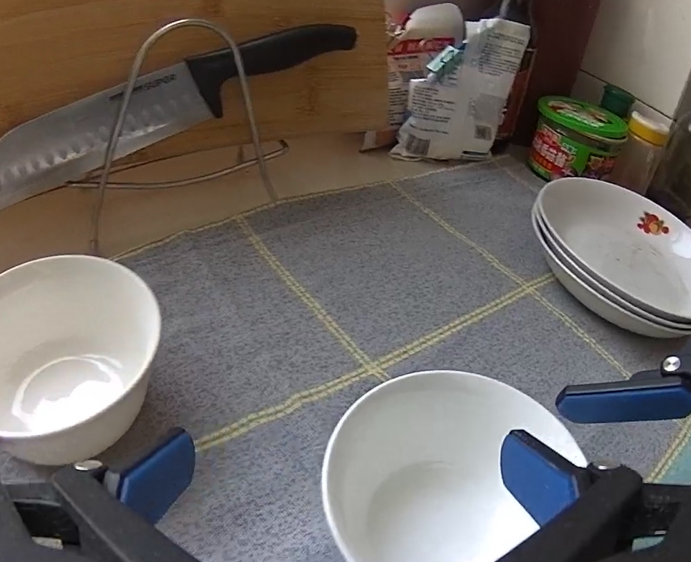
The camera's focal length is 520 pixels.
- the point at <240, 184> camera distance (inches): 16.5
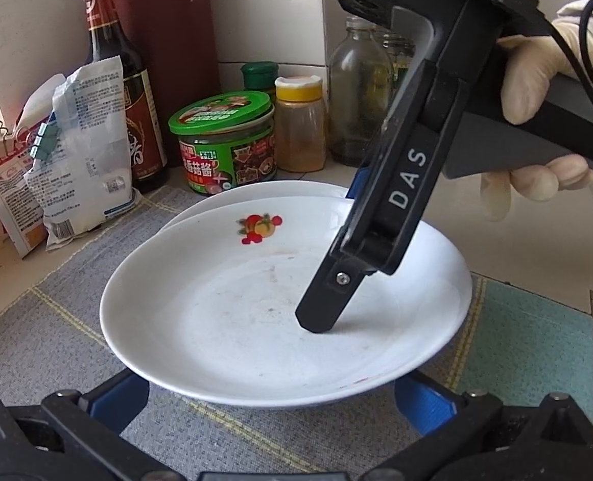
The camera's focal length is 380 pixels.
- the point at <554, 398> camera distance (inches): 3.1
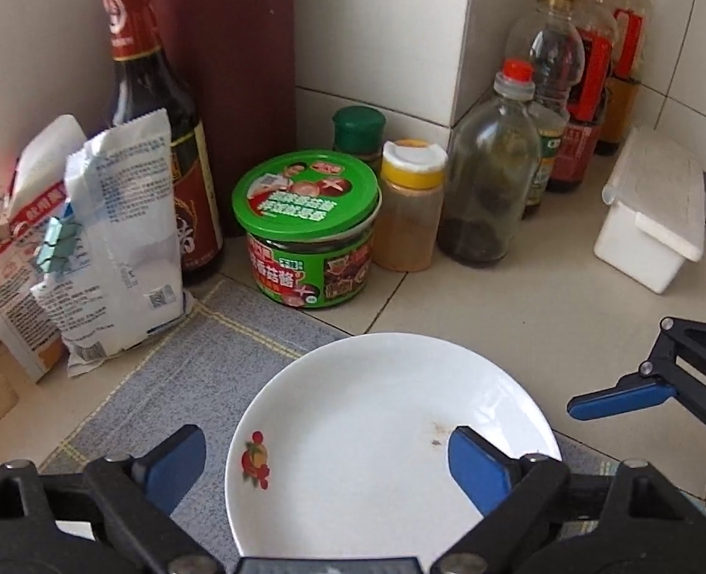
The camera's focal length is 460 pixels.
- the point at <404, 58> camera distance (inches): 12.9
